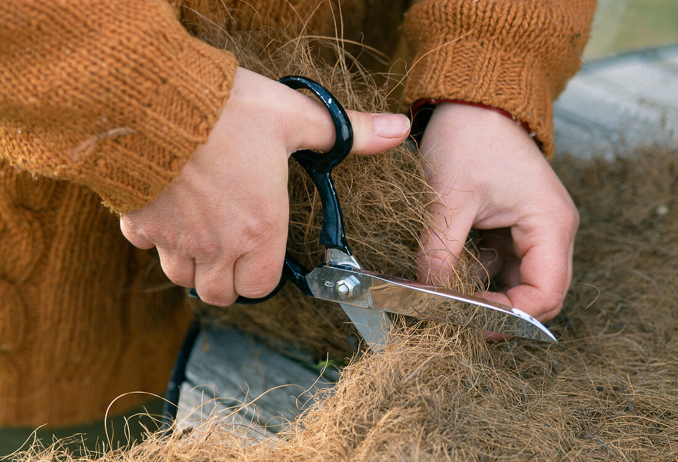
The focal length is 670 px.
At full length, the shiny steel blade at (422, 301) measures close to 12.8 centimeters.
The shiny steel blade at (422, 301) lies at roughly 33.3 centimeters from the camera.
